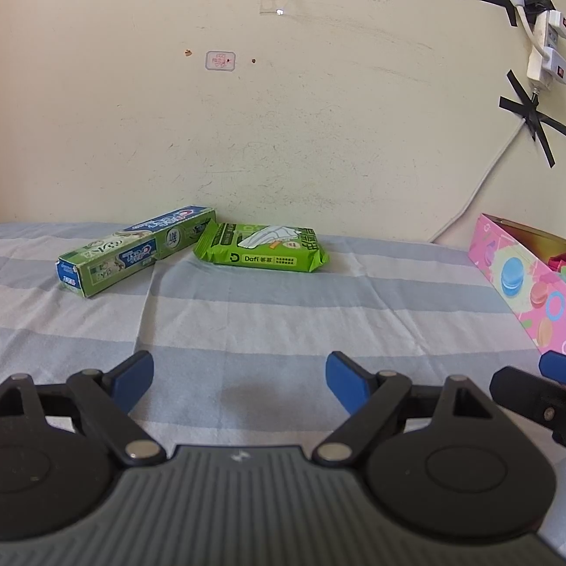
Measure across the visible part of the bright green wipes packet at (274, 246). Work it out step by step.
Actual size ≈ 12.9 cm
Edges: (198, 240), (324, 251)
Apparent size = √((324 − 198)² + (251 − 240)²) = 126 px
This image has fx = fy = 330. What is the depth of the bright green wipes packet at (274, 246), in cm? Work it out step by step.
Depth = focal length × actual size / apparent size = 330 × 12.9 / 126 = 33.8 cm
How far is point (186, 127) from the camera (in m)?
0.359
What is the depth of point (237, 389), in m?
0.186
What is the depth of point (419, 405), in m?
0.083
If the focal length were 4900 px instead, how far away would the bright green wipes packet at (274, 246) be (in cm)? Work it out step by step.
Depth = focal length × actual size / apparent size = 4900 × 12.9 / 126 = 501.7 cm
